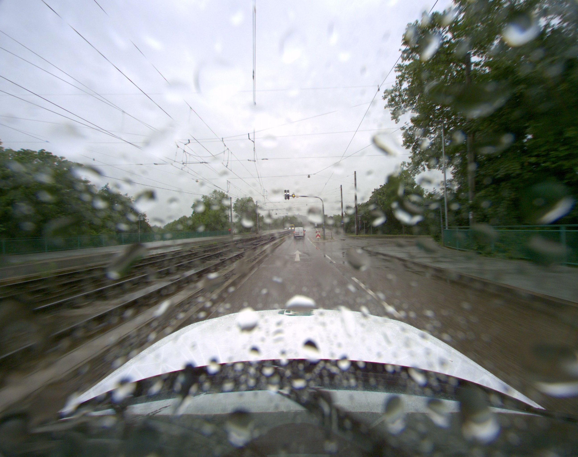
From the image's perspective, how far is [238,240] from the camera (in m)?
28.8

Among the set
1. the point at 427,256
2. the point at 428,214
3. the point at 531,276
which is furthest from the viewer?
the point at 428,214

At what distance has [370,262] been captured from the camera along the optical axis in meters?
9.37

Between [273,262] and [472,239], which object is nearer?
[273,262]

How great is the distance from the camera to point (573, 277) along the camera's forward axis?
5.43 m

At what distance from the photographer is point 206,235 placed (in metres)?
50.2

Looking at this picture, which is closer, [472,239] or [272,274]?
[272,274]

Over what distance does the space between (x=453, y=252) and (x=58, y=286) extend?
51.7 feet

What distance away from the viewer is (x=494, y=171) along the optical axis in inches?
415

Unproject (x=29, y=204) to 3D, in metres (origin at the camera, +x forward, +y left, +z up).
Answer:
(16.54, 20.15, 1.74)

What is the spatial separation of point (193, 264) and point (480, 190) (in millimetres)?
16171

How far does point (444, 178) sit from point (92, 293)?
76.3ft

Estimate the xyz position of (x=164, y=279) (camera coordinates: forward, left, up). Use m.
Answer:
(6.80, 4.05, -1.62)

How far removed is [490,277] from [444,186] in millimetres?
15466

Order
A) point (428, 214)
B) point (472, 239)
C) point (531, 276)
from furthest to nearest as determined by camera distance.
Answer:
point (428, 214) > point (472, 239) > point (531, 276)

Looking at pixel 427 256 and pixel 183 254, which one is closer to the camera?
pixel 427 256

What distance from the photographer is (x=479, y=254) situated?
32.7 ft

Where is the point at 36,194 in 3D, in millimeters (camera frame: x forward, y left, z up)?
(16542, 19621, 2444)

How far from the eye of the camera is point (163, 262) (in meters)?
10.3

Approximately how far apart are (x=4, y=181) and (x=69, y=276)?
640 inches

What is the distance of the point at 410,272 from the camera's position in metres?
7.25

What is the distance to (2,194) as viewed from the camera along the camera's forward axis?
16.2 meters

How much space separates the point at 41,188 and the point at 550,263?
32.4 m
